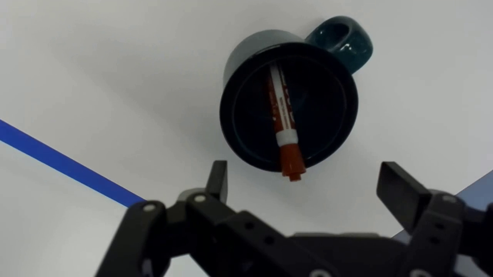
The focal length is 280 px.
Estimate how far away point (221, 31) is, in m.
0.258
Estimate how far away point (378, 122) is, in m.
0.319
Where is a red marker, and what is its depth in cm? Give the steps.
Position in the image: (283, 109)
Endpoints: (274, 125), (293, 121)
Apparent size = sqrt((293 - 274)^2 + (125 - 121)^2) = 19 px
True size: about 1.6 cm
Distance from the camera = focal length * true size / apparent size = 280 * 1.6 / 19 = 23.6 cm
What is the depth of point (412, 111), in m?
0.316
